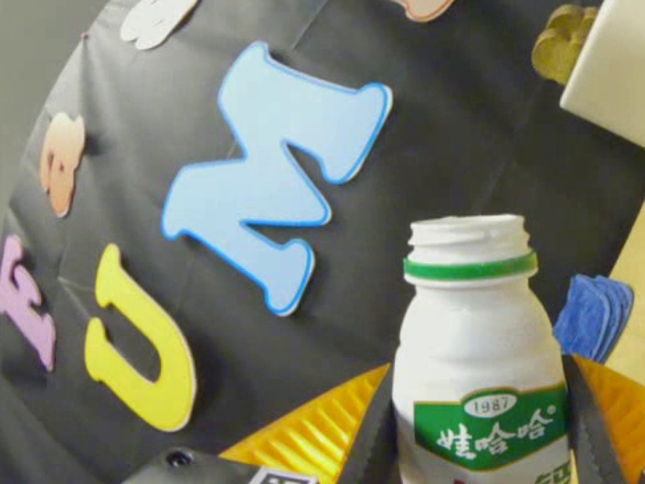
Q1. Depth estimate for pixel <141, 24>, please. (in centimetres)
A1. 79.3 cm.

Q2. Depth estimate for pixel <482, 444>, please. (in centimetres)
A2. 9.9 cm.

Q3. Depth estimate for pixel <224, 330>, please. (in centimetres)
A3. 65.5 cm.

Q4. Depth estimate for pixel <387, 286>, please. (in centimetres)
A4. 54.3 cm.

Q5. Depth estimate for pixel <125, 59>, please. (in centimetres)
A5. 79.9 cm.

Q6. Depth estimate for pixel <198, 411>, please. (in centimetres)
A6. 69.2 cm.

